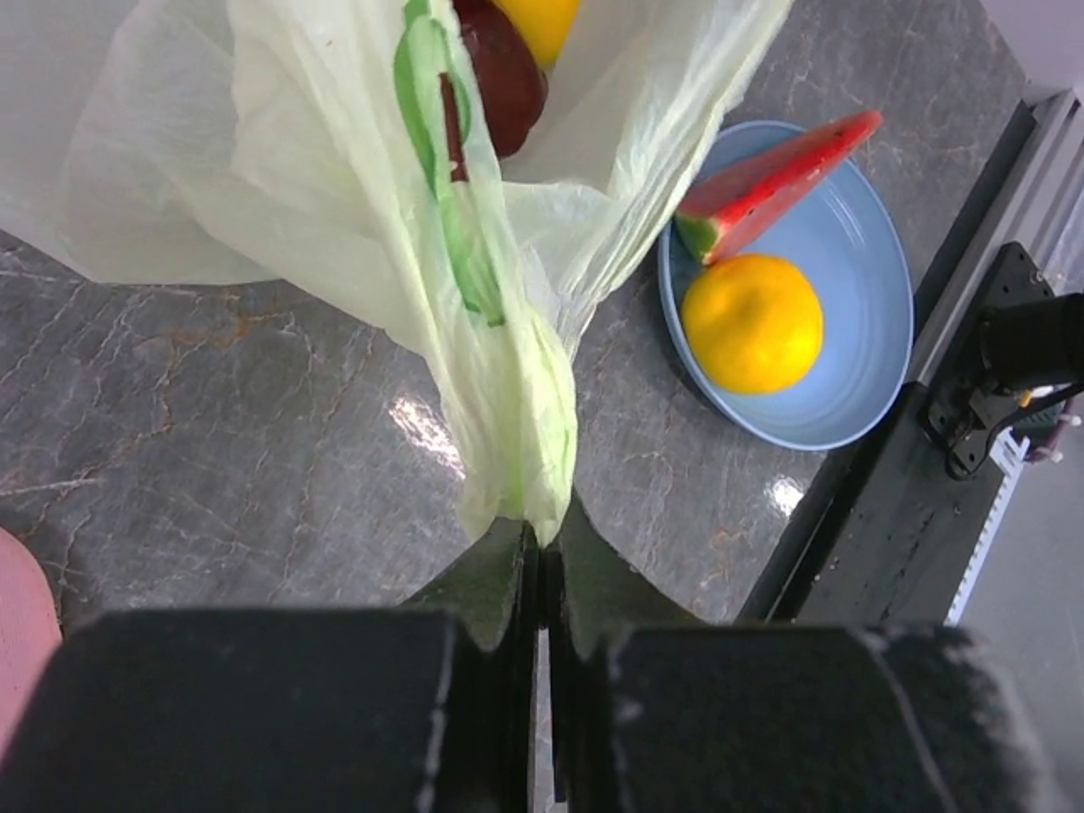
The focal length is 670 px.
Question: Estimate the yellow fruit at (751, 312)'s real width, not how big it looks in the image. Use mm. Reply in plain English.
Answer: The width across the yellow fruit at (751, 312) works out to 69 millimetres.

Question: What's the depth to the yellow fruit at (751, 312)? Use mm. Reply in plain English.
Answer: Looking through the camera, the yellow fruit at (751, 312) is about 332 millimetres away.

